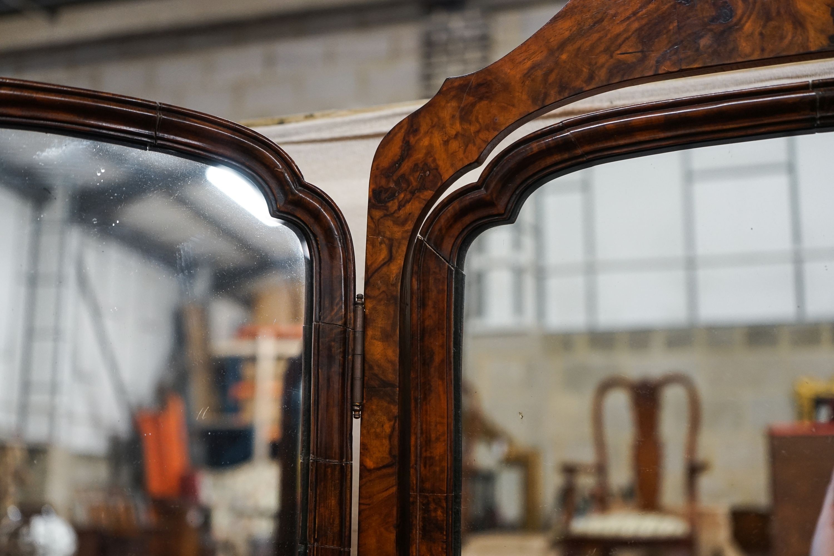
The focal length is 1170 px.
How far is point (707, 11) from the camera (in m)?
0.573
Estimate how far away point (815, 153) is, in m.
0.574
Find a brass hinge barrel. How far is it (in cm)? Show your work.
Position in the image: (358, 358)
Edges: (356, 418), (359, 293)
Size in the image = √((359 - 356)² + (418 - 293)²) = 125 px
Real size ≈ 6.5 cm
Distance = focal length × real size / size in the image = 1170 × 6.5 / 125 = 60.8 cm
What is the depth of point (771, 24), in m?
0.563
